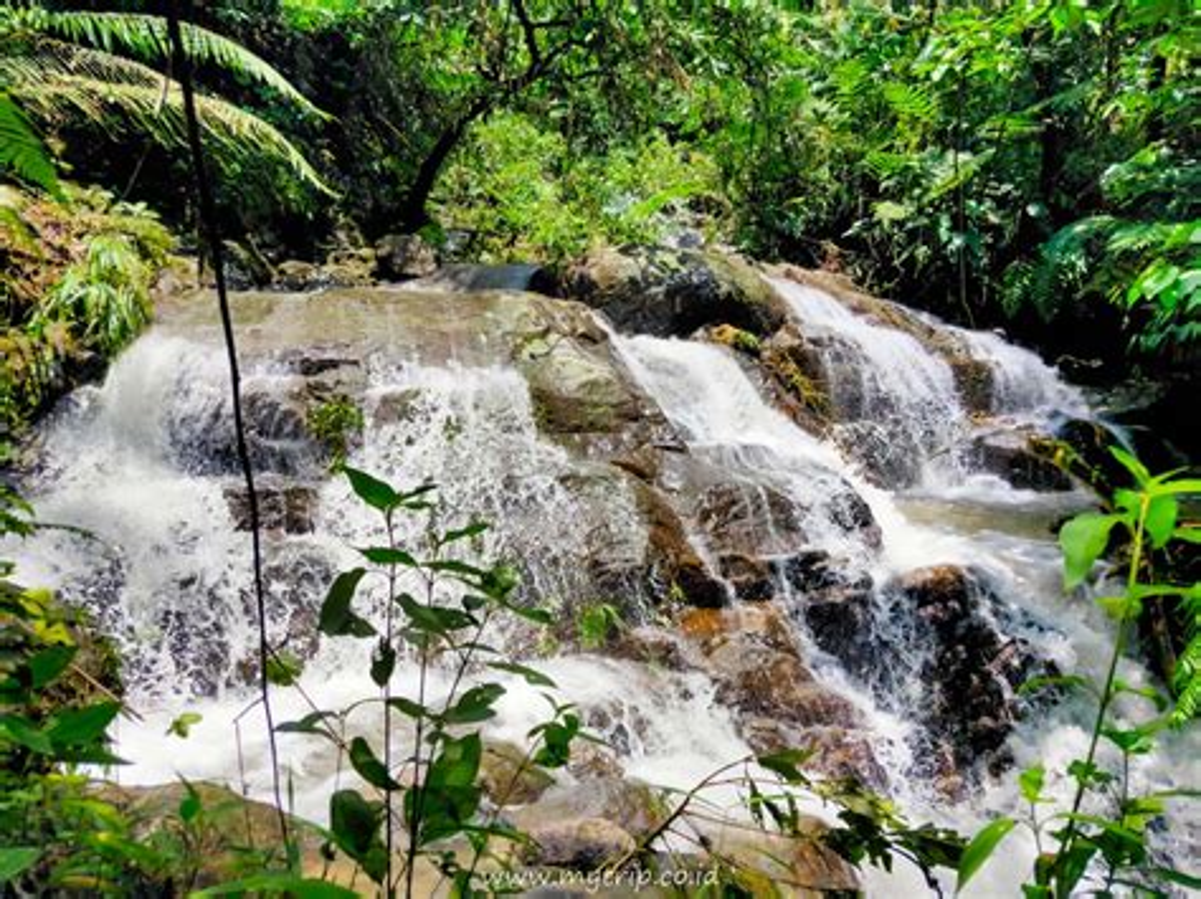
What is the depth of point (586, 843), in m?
2.188
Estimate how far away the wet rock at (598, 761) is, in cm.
358.2
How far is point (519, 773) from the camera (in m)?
3.109
